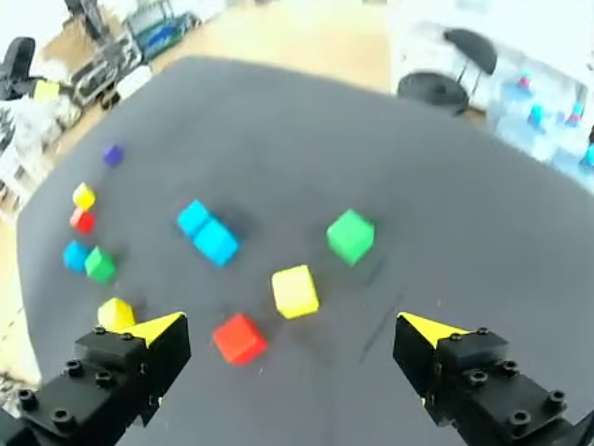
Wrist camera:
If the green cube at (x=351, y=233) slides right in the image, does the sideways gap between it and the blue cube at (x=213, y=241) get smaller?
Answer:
no
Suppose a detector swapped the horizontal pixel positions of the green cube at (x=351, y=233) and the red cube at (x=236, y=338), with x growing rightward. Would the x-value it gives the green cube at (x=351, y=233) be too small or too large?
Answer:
too small
